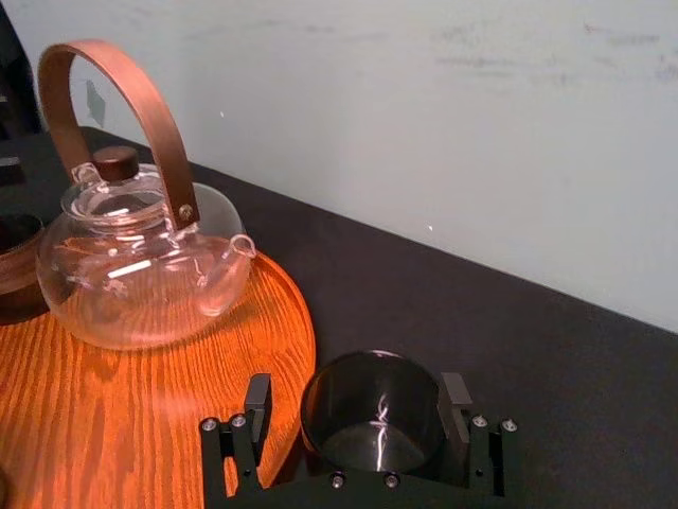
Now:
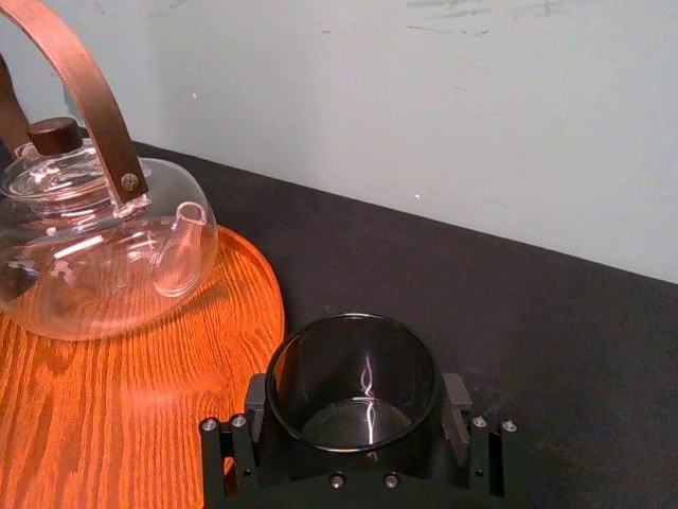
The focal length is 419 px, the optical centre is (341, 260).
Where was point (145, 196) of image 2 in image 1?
[196, 224]
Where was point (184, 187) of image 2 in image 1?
[226, 214]
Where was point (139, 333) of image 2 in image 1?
[178, 346]
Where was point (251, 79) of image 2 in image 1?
[280, 106]
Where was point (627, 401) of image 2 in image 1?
[615, 433]
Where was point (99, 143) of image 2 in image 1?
[165, 180]
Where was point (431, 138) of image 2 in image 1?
[449, 179]
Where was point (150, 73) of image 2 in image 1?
[179, 89]
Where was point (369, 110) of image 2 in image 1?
[392, 148]
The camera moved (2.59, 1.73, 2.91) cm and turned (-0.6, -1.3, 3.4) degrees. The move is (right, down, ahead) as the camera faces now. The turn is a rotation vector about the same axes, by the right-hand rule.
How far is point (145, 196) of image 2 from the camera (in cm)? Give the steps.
Match in image 1: (196, 224)
Lens distortion: small
Corrected for the turn = (196, 224) rotated by (0.6, 1.3, -3.4) degrees = (204, 228)
Shift in x = 204 − 145 = 59 px
Pixels from centre = 204 − 341 = -137 px
Depth = (focal length × move right − pixels from centre × move ahead) ÷ shift = (419 × 2.59 − (-137) × 2.91) ÷ 59 = (1085.21 − (-398.67)) ÷ 59 = 1483.88 ÷ 59 = 25.2 cm
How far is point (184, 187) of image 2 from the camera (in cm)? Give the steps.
Match in image 1: (226, 214)
Lens distortion: small
Corrected for the turn = (226, 214) rotated by (0.6, 1.3, -3.4) degrees = (233, 216)
Shift in x = 233 − 184 = 49 px
Pixels from centre = 233 − 341 = -108 px
Depth = (focal length × move right − pixels from centre × move ahead) ÷ shift = (419 × 2.59 − (-108) × 2.91) ÷ 49 = (1085.21 − (-314.28)) ÷ 49 = 1399.49 ÷ 49 = 28.6 cm
